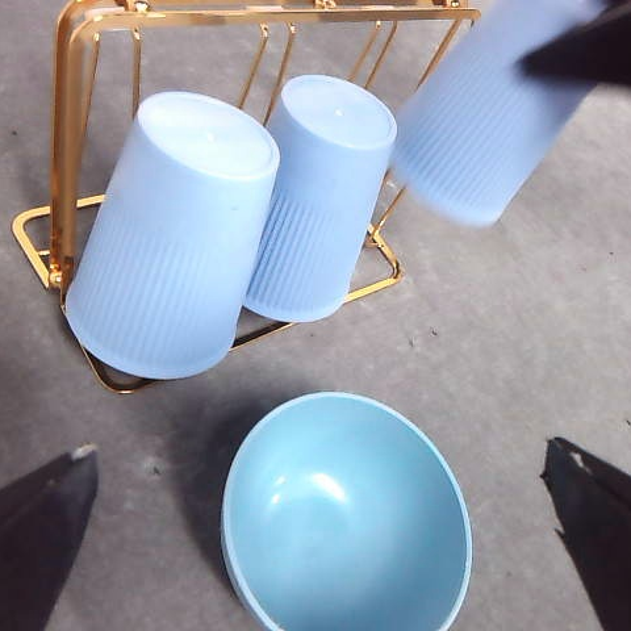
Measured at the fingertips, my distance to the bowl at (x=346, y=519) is 8.0 in.
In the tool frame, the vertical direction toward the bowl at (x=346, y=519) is down.
